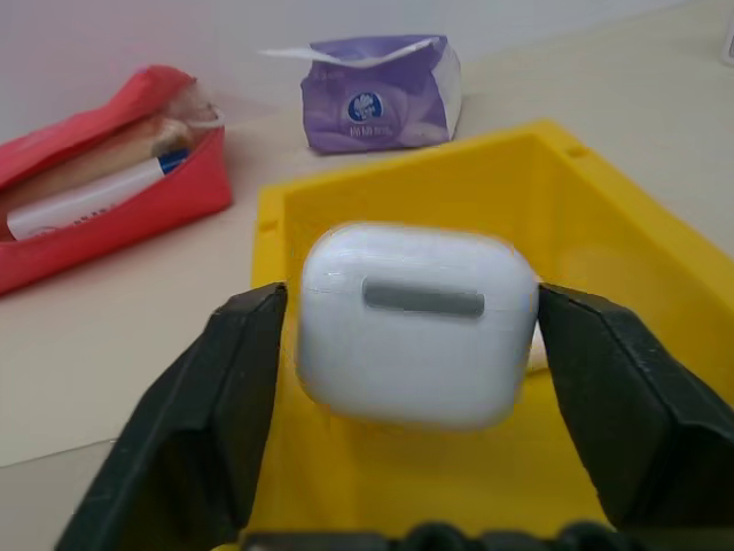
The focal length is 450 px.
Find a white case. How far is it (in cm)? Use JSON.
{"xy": [415, 321], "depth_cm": 9.6}
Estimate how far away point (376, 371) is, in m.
0.098
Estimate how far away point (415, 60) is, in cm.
31.7
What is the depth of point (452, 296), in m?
0.094
